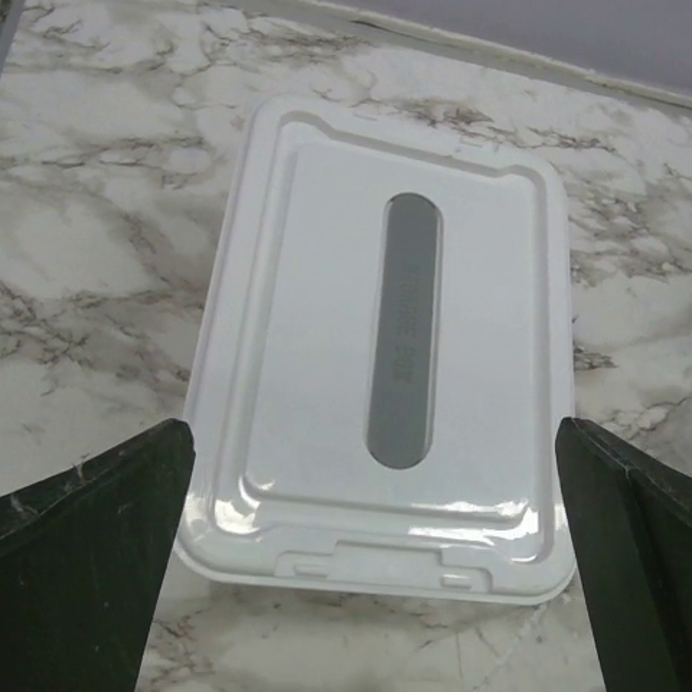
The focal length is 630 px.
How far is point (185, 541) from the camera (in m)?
0.284
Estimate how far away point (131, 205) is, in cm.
49.7
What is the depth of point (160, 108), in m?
0.535
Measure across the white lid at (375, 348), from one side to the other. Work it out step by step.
Real span: about 21.0 cm
Edge pixels: (201, 335), (572, 363)
Span in the image = sqrt((572 - 201)^2 + (363 - 335)^2) = 372 px
